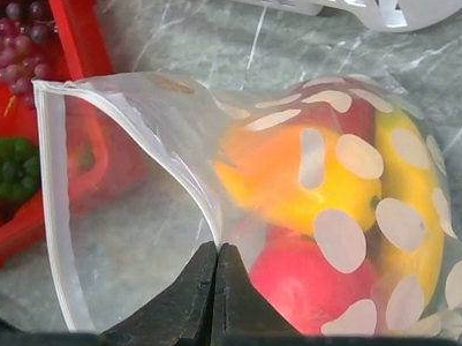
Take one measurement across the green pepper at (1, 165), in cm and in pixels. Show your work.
True size ≈ 6.7 cm
Edges: (1, 137), (1, 202)
Size in pixels = 202 − 137 = 65 px
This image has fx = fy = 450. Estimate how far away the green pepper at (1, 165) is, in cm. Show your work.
Distance = focal length × true size ÷ size in pixels = 450 × 6.7 ÷ 65 = 46.4 cm
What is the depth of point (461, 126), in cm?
32.5
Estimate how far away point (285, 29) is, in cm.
39.3
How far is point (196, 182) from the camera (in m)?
0.158
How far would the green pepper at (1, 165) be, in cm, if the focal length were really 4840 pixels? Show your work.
Distance = focal length × true size ÷ size in pixels = 4840 × 6.7 ÷ 65 = 498.9 cm
